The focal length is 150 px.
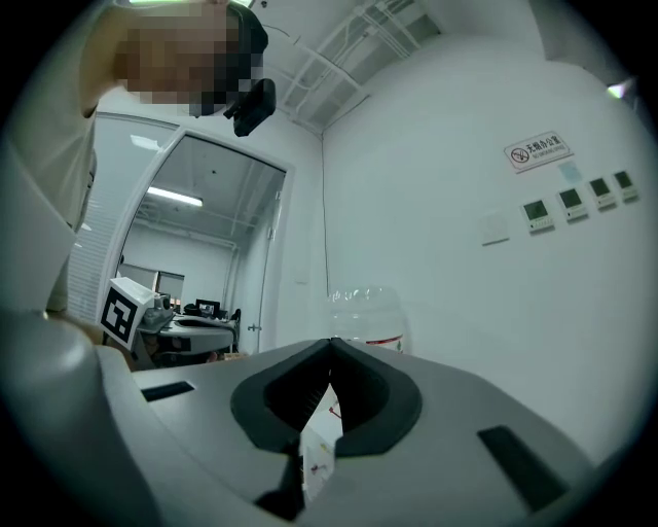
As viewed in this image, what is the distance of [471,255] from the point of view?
390 mm

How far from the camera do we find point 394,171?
2.252 feet

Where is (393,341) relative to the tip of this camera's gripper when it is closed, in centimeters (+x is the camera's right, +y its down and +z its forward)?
(18.6, 16.2, 28.6)

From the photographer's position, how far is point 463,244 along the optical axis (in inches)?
16.37

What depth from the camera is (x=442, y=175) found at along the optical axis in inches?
19.29

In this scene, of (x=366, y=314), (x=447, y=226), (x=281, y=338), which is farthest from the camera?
(x=281, y=338)

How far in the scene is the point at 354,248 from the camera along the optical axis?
81.2 centimetres

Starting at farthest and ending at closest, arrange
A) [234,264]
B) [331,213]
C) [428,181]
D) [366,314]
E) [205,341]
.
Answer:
[234,264] → [331,213] → [428,181] → [366,314] → [205,341]

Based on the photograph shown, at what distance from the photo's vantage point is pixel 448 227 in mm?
461

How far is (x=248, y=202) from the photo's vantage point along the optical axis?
10.161 feet

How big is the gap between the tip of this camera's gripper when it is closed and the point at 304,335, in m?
0.984

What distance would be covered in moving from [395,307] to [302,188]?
1.179m

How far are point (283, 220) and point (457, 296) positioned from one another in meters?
1.077

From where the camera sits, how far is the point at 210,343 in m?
0.165

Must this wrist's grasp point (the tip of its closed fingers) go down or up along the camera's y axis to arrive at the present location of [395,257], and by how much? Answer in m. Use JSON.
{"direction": "up", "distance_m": 0.079}

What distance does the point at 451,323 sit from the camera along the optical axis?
401mm

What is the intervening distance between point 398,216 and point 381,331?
19.28 inches

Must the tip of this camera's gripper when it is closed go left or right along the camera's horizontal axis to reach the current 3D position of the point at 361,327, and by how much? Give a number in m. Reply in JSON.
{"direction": "right", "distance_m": 0.094}

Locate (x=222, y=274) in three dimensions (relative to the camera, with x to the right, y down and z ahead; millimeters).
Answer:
(-2987, 283, 3881)

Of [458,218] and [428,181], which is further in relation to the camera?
[428,181]

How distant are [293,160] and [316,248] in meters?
0.879

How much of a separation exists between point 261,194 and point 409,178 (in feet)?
10.184

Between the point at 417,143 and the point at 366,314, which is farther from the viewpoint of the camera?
the point at 417,143

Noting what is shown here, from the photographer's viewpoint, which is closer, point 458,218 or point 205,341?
point 205,341

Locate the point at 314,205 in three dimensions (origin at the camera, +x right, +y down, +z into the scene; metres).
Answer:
(-0.126, -0.494, 1.258)

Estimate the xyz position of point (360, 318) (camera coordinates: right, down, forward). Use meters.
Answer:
(0.085, 0.148, 0.409)

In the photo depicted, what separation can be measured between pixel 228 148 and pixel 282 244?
925 millimetres
